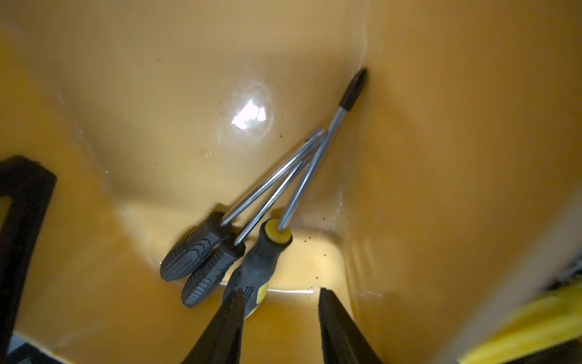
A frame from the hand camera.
To center the yellow end cap located at 279,238 on the tool axis, the gripper moves 0.3 cm left and 1.0 cm up.
The distance from the fingertips to the screwdriver located at 191,251 is 6.8 cm.
The approach-axis offset between the TCP and the yellow end cap located at 279,238 is 2.9 cm.
